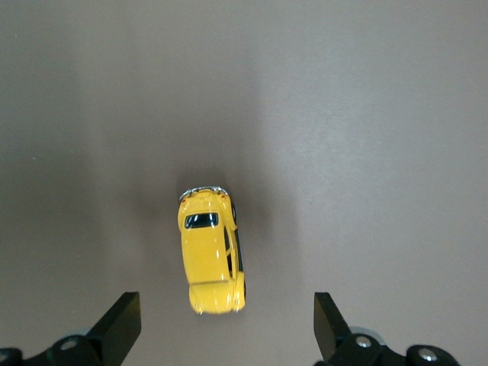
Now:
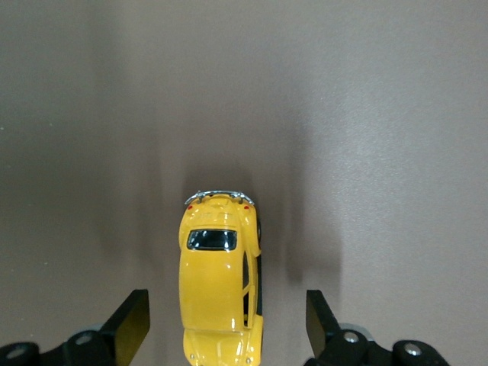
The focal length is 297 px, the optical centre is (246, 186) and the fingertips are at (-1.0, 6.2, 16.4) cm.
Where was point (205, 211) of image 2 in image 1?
[194, 202]
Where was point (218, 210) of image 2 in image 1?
[203, 200]
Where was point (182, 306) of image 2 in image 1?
[186, 269]
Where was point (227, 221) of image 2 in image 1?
[210, 207]
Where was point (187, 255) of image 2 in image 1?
[186, 234]
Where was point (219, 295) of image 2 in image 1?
[211, 258]
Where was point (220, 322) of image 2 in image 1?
[213, 277]
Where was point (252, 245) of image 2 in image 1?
[229, 222]
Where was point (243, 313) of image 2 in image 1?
[228, 269]
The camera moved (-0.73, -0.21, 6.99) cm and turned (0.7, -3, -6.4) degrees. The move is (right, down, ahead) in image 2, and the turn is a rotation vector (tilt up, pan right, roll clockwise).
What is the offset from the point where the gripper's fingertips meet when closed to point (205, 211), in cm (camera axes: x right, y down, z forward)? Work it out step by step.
Same point in image 1: (194, 202)
Lens distortion: small
Corrected for the turn = (194, 202) rotated by (-0.7, 3, 6.4) degrees = (208, 201)
Disparity in y = 201 - 211 = -10 px
Pixels from centre = 201 - 186 = 15 px
Depth = (focal length * move down - pixels from centre * move ahead) / disparity = (297 * (-0.21) - 15 * 6.99) / (-10) = (-62.37 - 104.85) / (-10) = -167.22 / (-10) = 16.7 cm
Right of the camera = (x - centre x) * depth / focal length = (205 - 246) * 16.7 / 297 = -2.3 cm
Down from the camera = (y - centre y) * depth / focal length = (211 - 186) * 16.7 / 297 = 1.4 cm
From the fingertips = (right, down, depth) - fingertips = (-2.3, 1.4, 16.7) - (-1.0, 6.2, 16.4) = (-1.3, -4.8, 0.3) cm
Between the fingers? no
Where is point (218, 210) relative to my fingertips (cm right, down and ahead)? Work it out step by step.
Same point in image 1: (203, 200)
Lens distortion: small
Corrected for the turn = (203, 200) rotated by (-0.7, 3, 6.4) degrees = (217, 200)
Disparity in y = 200 - 210 = -10 px
Pixels from centre = 200 - 186 = 14 px
Depth = (focal length * move down - pixels from centre * move ahead) / disparity = (297 * (-0.21) - 14 * 6.99) / (-10) = (-62.37 - 97.86) / (-10) = -160.23 / (-10) = 16.0 cm
Right of the camera = (x - centre x) * depth / focal length = (218 - 246) * 16.0 / 297 = -1.5 cm
Down from the camera = (y - centre y) * depth / focal length = (210 - 186) * 16.0 / 297 = 1.3 cm
From the fingertips = (right, down, depth) - fingertips = (-1.5, 1.3, 16.0) - (-1.0, 6.2, 16.4) = (-0.5, -4.9, -0.4) cm
Between the fingers? no
